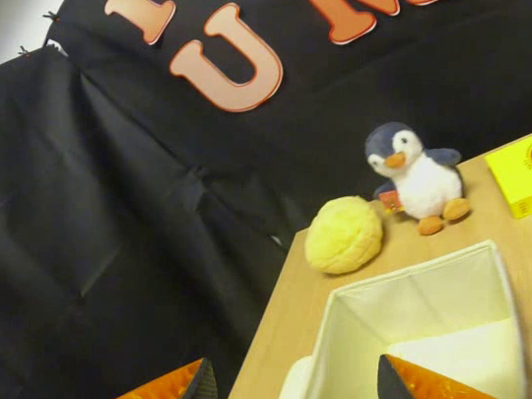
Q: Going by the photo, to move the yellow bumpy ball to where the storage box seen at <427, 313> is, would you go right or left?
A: right
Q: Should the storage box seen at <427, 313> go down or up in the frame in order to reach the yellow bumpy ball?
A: up
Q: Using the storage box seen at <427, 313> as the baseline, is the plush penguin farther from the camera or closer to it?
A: farther
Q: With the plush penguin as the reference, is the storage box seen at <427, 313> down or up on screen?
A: down
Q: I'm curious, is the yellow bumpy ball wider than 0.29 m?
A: no
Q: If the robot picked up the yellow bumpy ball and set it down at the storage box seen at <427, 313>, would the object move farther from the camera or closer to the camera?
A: closer
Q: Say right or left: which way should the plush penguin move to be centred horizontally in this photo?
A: left
